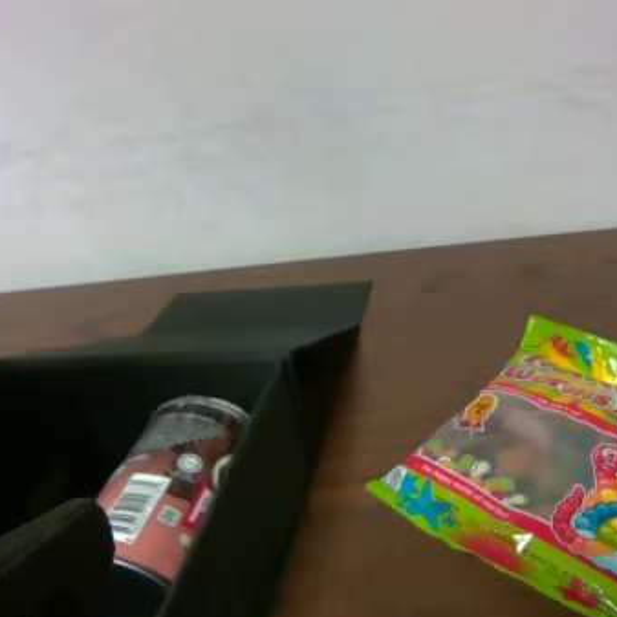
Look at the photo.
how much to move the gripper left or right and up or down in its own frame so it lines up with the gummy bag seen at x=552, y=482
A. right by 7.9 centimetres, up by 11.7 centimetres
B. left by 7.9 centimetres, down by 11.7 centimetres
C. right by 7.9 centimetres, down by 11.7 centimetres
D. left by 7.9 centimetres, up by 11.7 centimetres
C

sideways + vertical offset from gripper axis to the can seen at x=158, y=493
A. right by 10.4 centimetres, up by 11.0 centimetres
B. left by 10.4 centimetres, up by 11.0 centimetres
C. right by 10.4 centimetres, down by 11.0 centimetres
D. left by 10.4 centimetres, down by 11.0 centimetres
D

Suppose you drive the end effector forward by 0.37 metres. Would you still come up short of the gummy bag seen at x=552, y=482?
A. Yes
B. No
B

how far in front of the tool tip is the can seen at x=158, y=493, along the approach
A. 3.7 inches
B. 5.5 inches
B

